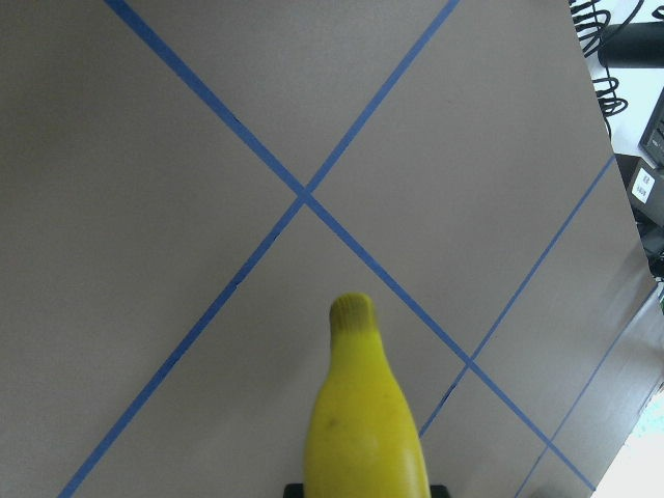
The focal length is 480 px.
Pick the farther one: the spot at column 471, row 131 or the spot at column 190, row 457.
the spot at column 471, row 131
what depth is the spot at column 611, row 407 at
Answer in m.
1.076 m
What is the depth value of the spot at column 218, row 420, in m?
0.471 m
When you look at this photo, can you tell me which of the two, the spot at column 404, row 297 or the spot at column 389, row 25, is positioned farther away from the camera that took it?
the spot at column 404, row 297
